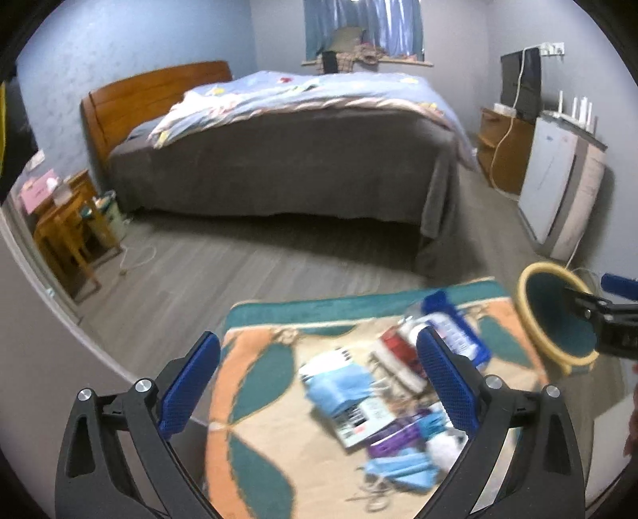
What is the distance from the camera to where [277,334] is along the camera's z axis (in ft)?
1.195

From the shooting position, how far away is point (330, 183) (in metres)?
0.736

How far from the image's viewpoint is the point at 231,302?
0.732 m

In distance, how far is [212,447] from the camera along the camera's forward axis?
0.234m

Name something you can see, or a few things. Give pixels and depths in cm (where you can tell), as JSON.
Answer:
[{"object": "wooden nightstand", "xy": [67, 223]}, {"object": "brown cover", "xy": [279, 159], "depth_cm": 75.2}]

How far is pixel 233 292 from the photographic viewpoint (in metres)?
0.762

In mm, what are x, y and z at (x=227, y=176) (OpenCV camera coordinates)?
(-354, -336, 862)

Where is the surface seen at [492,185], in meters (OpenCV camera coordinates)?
(1.098, -0.497, 1.222)

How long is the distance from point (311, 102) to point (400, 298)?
0.624 metres

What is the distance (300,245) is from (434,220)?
48.5cm

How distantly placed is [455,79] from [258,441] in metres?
3.343

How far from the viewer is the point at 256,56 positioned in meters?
2.417

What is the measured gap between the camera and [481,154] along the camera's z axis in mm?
1357

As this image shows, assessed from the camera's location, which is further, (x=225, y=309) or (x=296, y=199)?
(x=296, y=199)

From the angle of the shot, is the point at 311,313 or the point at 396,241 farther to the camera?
the point at 396,241

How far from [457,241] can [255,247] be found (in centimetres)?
79.5

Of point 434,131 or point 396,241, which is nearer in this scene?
point 434,131

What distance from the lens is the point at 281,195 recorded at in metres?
0.830
